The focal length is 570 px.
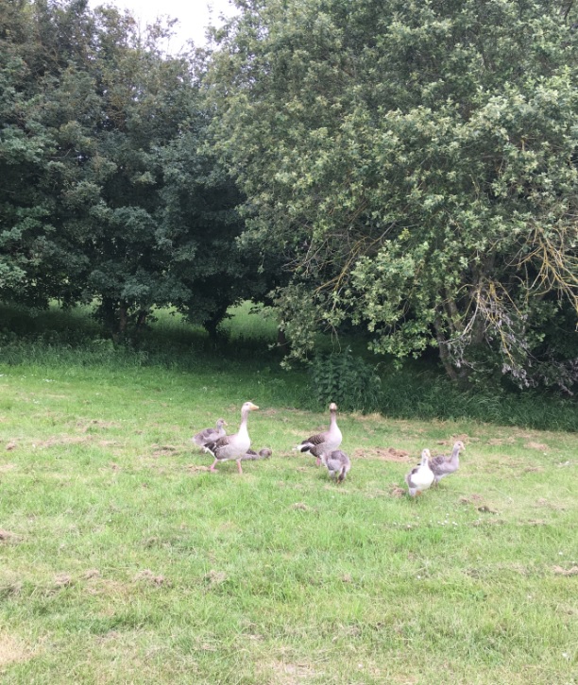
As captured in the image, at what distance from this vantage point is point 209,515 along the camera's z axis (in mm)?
6680

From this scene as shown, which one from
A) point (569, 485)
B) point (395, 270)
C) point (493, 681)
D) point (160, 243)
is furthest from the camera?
point (160, 243)

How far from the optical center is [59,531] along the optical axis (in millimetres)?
6020

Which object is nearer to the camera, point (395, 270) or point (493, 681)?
point (493, 681)

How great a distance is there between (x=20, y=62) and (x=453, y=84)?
13.2 metres

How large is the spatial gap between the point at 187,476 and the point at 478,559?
13.4 ft

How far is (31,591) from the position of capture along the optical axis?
15.9ft

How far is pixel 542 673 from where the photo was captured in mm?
4078

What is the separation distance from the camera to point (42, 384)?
15.4 meters

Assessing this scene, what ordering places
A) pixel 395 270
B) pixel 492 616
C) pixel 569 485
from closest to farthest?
pixel 492 616, pixel 569 485, pixel 395 270

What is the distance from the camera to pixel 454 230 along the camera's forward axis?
38.0ft

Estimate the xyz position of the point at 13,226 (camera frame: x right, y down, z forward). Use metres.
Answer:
(-8.48, -3.56, 17.47)

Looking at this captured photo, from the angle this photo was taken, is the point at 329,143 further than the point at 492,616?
Yes

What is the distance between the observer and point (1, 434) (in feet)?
32.4

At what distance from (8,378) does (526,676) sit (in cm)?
1495

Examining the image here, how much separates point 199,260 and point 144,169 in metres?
3.79

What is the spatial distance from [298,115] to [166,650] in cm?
1223

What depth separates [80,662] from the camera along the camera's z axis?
13.2 feet

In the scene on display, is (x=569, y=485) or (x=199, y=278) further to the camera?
(x=199, y=278)

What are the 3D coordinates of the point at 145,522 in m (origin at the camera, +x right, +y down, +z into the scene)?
(-1.61, 2.02, 6.38)

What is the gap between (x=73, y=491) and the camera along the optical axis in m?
7.19

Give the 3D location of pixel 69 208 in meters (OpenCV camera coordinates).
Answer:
(-7.25, -4.45, 18.73)

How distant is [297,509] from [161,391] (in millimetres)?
10237
